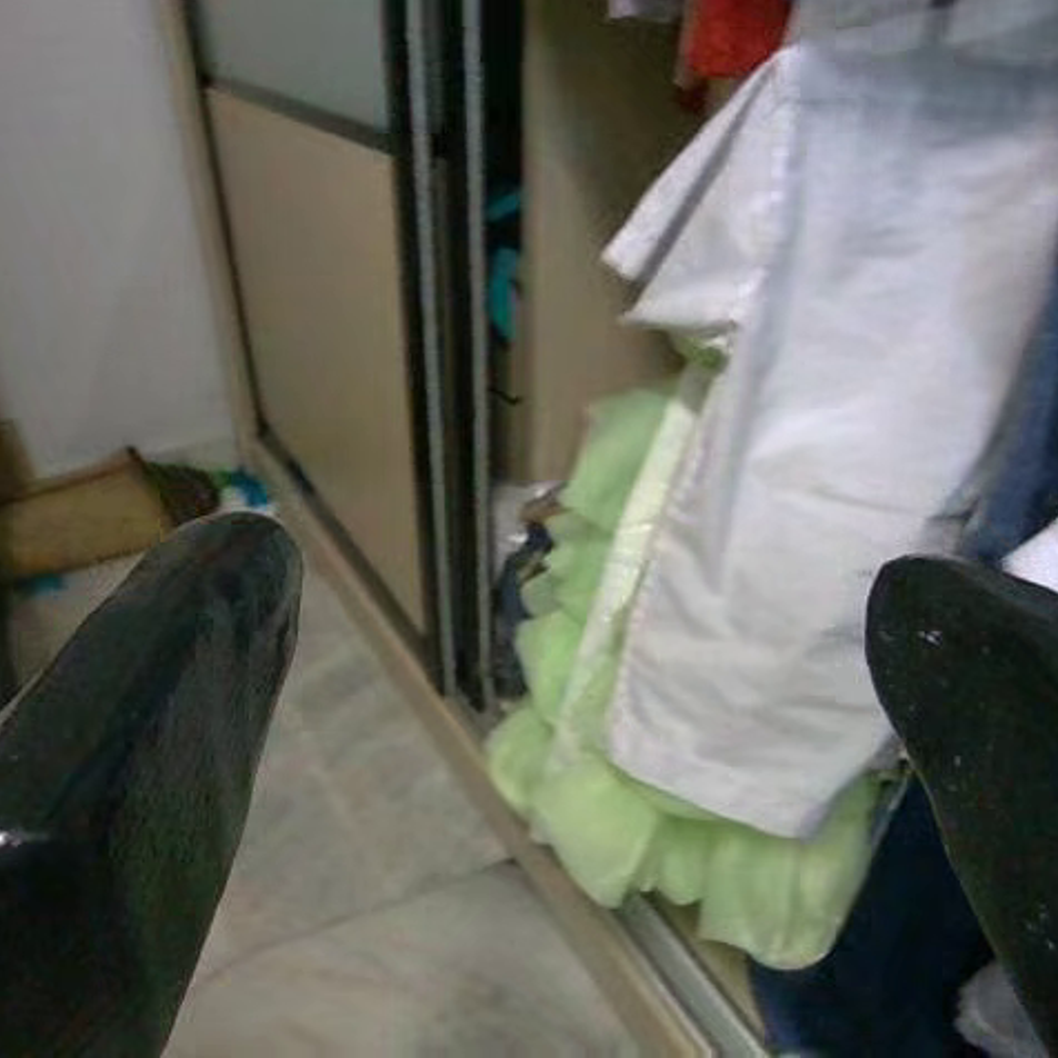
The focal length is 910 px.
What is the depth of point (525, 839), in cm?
96.8
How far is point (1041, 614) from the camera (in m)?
0.08
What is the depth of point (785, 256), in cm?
55.7
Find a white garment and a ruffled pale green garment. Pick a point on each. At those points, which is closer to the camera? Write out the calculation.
White garment: at (854, 225), depth ~ 55.5 cm
Ruffled pale green garment: at (774, 896), depth ~ 63.4 cm
Compare the depths: 55.5 < 63.4
Closer: white garment
